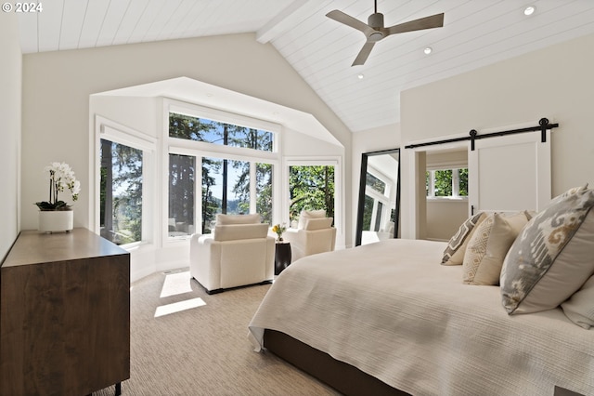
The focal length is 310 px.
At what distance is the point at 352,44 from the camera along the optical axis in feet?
15.1

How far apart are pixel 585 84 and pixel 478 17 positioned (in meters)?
1.36

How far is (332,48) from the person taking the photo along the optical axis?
4.82m

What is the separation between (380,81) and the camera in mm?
5086

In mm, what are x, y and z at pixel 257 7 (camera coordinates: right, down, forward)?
(-501, -2409, 3988)

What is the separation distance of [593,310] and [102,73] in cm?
416

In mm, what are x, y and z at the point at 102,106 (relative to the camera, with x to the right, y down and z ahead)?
(-2223, -1045, 3592)

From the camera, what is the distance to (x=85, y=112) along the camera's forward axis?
3.20 m

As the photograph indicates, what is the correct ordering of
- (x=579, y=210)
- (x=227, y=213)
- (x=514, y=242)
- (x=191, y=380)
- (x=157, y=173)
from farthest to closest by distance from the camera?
(x=227, y=213), (x=157, y=173), (x=191, y=380), (x=514, y=242), (x=579, y=210)

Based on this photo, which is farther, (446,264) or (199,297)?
(199,297)

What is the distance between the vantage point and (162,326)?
2748 millimetres

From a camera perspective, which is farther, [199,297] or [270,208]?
[270,208]

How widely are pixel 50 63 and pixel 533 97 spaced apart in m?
5.22

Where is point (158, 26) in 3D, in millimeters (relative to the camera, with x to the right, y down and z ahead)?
(-1474, -1819, 3338)

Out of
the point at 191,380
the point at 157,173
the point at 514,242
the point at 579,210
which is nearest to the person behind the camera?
the point at 579,210

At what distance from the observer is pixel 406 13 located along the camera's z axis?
389 cm

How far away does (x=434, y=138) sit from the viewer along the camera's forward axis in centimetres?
469

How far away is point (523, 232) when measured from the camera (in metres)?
1.43

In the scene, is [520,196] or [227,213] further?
[227,213]

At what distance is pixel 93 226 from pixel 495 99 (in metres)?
5.05

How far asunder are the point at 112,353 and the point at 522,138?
4600mm

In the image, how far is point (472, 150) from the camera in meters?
4.31

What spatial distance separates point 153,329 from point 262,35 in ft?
13.8
